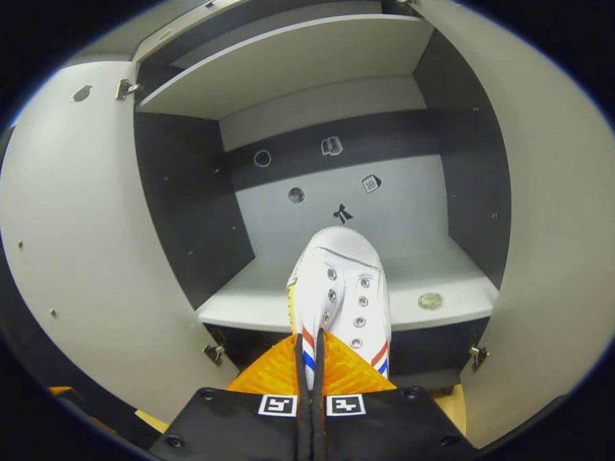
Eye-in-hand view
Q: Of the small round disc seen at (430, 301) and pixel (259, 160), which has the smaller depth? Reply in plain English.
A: The small round disc seen at (430, 301) is nearer.
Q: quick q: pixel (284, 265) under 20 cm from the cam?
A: No.
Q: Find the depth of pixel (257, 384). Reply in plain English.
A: Approximately 7.6 cm.
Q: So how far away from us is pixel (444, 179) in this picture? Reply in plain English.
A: Around 39.1 cm.
